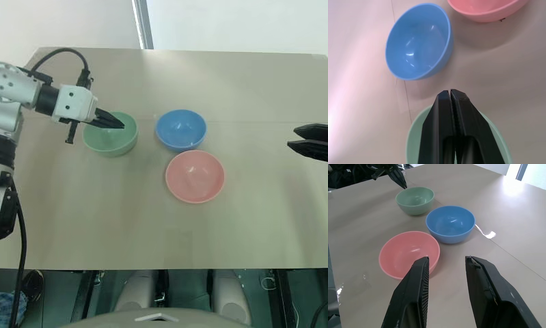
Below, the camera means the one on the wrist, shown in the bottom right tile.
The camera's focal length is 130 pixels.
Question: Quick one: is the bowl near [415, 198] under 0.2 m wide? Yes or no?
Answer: yes

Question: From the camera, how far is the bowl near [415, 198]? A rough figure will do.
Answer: approximately 50 cm

